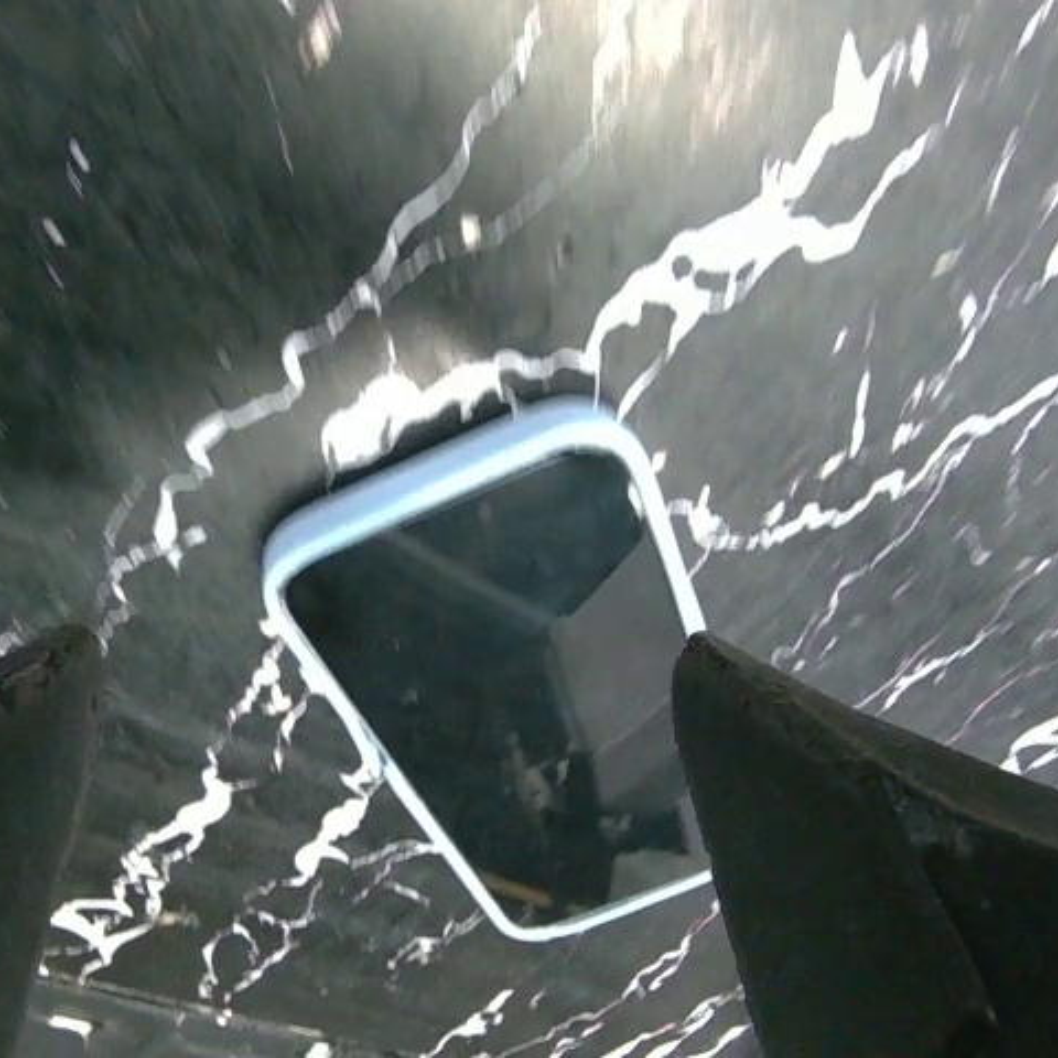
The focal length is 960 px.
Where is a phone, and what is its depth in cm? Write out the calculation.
Location: (483, 611)
Endpoints: (361, 748), (700, 611)
Apparent size = √((700 - 361)² + (748 - 611)²) = 366 px
Real size ≈ 7.7 cm
Distance from the camera = focal length · real size / apparent size = 960 · 7.7 / 366 = 20.2 cm
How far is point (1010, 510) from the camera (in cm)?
20.7
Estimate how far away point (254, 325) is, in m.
0.159
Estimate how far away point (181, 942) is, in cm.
25.7
